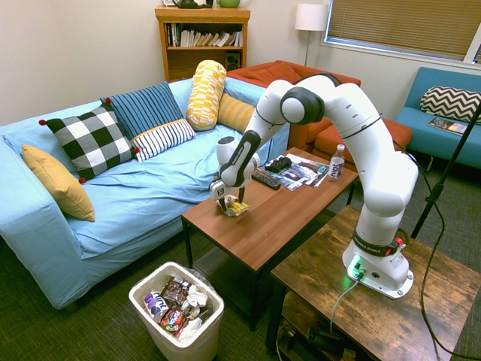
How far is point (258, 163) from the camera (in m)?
1.138
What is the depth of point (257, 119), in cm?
95.1
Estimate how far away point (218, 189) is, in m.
1.226
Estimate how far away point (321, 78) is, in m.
0.814
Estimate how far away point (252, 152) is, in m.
0.981
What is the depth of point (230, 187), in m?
1.264
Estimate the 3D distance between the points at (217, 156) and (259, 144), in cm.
25.7
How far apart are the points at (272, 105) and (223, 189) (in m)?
0.470
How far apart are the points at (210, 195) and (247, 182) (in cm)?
17.8
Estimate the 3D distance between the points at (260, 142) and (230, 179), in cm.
18.6
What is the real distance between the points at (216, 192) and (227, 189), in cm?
5.6
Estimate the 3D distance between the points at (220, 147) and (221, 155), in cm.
3.3
